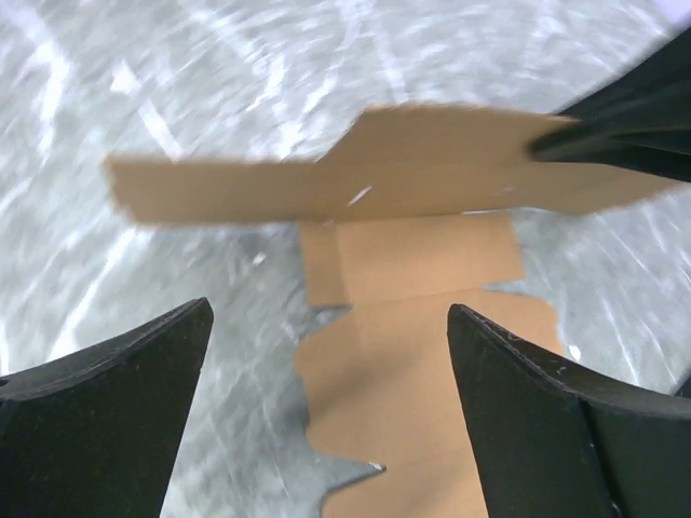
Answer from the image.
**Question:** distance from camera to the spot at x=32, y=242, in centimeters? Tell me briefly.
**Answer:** From the viewpoint of this photo, the spot at x=32, y=242 is 25 centimeters away.

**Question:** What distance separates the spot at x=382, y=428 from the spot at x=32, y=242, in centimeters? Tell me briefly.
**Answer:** The spot at x=32, y=242 lies at a distance from the spot at x=382, y=428 of about 24 centimeters.

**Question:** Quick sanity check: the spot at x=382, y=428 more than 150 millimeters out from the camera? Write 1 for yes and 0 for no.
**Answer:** 1

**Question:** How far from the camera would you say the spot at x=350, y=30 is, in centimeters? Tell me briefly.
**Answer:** Seen from the camera, the spot at x=350, y=30 lies at a depth of 37 centimeters.

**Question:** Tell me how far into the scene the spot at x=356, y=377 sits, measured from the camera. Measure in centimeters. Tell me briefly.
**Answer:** The z-distance from the camera to the spot at x=356, y=377 is 27 centimeters.

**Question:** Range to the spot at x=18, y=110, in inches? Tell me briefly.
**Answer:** The spot at x=18, y=110 appears at a camera distance of 11 inches.

